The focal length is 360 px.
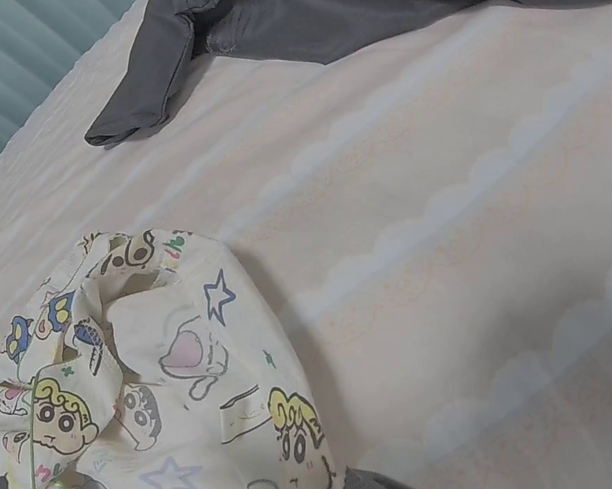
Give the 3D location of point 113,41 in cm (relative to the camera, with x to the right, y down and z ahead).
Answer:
(-39.1, -48.2, 68.5)

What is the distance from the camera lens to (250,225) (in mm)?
209

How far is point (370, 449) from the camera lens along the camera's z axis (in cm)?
12.7

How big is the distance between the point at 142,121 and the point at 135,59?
3.10 inches

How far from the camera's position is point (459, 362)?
0.439 ft

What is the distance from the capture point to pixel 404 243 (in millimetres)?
168

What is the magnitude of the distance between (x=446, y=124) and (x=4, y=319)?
43.5 centimetres

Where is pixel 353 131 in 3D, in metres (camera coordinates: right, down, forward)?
(0.029, -0.064, 0.215)

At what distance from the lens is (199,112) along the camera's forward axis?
1.011 feet

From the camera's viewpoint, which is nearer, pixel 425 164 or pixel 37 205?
pixel 425 164

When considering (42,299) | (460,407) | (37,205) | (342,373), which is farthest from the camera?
(37,205)

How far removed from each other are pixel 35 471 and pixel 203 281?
14.4 cm

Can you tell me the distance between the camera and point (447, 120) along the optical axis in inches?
7.59

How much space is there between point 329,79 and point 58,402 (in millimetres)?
269

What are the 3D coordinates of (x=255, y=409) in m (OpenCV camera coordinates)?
(-0.019, 0.072, 0.148)

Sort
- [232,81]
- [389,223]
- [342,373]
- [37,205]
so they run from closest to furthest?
[342,373] → [389,223] → [232,81] → [37,205]

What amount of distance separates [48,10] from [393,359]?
1.438 metres

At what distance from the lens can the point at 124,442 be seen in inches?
6.20

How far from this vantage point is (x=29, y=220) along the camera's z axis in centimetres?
38.9

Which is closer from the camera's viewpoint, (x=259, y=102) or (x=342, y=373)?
(x=342, y=373)

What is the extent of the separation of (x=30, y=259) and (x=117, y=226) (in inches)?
6.56

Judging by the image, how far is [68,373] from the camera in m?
0.161
